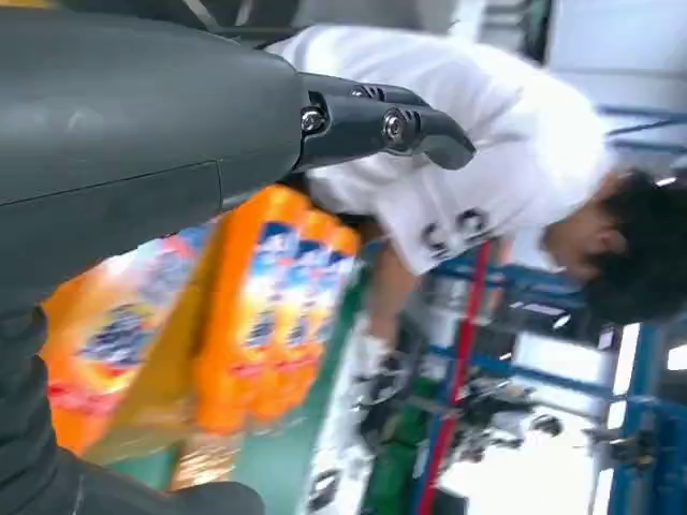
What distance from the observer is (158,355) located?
444 millimetres

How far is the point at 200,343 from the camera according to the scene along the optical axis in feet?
1.625

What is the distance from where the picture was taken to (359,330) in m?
0.955

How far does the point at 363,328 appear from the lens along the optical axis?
0.959m

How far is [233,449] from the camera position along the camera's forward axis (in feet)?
1.971

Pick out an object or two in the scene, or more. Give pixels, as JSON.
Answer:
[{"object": "bottles", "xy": [266, 311]}]

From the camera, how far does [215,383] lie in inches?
19.30
